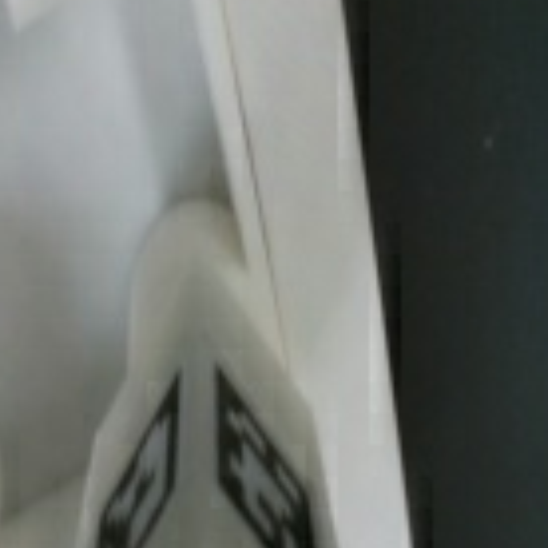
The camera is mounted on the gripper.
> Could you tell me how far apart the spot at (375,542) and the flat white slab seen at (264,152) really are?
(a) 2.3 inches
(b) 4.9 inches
(a) 2.3 inches
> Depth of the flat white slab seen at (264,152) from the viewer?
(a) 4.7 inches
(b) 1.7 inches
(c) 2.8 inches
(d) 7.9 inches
(a) 4.7 inches
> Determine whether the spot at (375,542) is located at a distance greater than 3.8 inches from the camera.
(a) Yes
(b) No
(a) Yes
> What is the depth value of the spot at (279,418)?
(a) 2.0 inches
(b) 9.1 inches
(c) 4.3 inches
(c) 4.3 inches
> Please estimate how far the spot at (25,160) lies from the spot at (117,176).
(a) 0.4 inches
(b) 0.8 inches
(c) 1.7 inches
(b) 0.8 inches
